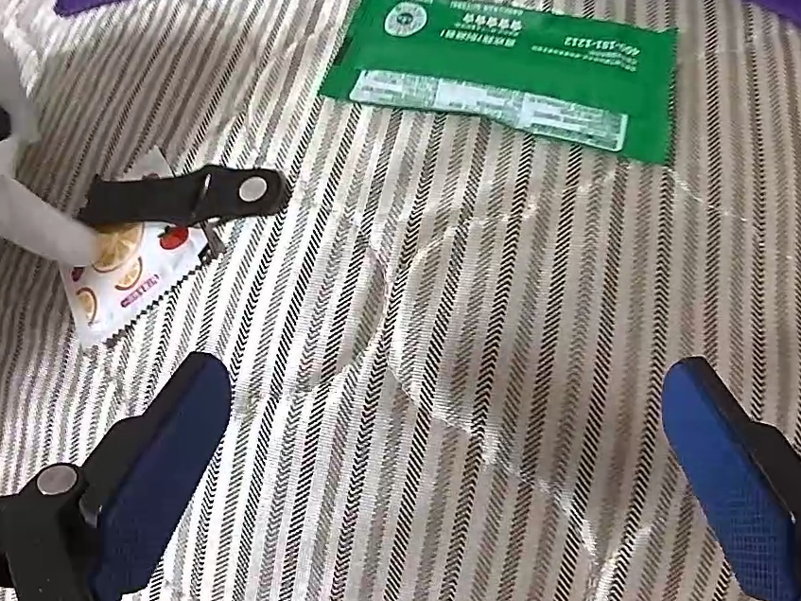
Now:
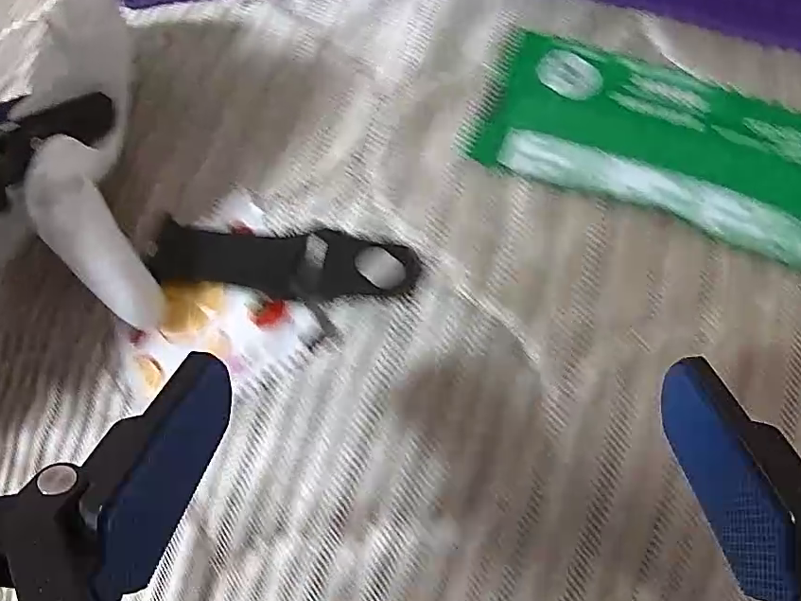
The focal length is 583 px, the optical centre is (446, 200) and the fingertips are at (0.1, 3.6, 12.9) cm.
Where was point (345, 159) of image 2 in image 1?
[229, 110]
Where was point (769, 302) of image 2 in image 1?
[584, 185]
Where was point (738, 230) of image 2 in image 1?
[553, 127]
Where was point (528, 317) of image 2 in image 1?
[370, 214]
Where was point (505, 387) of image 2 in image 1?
[352, 271]
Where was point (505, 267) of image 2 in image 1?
[352, 177]
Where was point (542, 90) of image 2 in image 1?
[381, 34]
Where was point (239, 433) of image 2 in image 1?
[150, 333]
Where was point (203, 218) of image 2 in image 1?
[123, 172]
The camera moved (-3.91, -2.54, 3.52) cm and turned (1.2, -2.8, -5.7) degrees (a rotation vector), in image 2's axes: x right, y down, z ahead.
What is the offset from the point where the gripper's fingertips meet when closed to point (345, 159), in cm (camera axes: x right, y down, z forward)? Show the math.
In image 1: (229, 110)
Lens distortion: too large to triangulate
Depth by eye ≈ 18.9 cm
Right of the camera = (x − centre x) × depth / focal length = (345 − 446) × 18.9 / 583 = -3.3 cm
Down from the camera = (y − centre y) × depth / focal length = (159 − 200) × 18.9 / 583 = -1.3 cm
Offset = (right, down, depth) − fingertips = (-3.3, -1.3, 18.9) − (0.1, 3.6, 12.9) = (-3.4, -4.9, 6.0) cm
Between the fingers? no
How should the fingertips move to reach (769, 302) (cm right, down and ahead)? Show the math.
In image 1: (584, 185)
Lens distortion: too large to triangulate
Depth by eye ≈ 14.7 cm
Right of the camera ≈ 9.2 cm
Down from the camera ≈ 2.9 cm
Offset = (right, down, depth) − fingertips = (9.2, 2.9, 14.7) − (0.1, 3.6, 12.9) = (9.1, -0.7, 1.8) cm
Between the fingers? no
